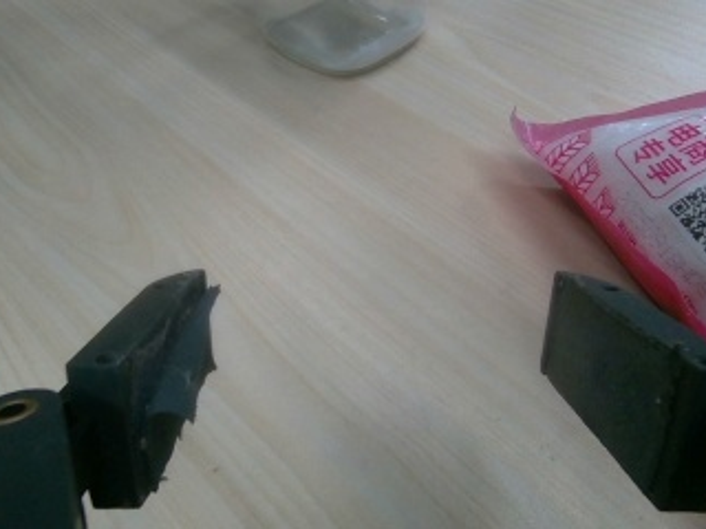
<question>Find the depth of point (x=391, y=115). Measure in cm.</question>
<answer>21.0 centimeters.</answer>
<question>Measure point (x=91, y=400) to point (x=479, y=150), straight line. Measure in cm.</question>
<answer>17.4 centimeters.</answer>
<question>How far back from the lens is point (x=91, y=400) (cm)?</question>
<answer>6.0 centimeters.</answer>
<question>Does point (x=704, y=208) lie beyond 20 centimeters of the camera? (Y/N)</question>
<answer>N.</answer>
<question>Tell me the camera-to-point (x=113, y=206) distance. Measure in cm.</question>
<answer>18.0 centimeters.</answer>
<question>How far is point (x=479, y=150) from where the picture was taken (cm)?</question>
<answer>19.8 centimeters.</answer>
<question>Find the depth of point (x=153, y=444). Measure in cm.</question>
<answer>6.6 centimeters.</answer>
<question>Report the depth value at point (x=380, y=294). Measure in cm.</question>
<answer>15.9 centimeters.</answer>
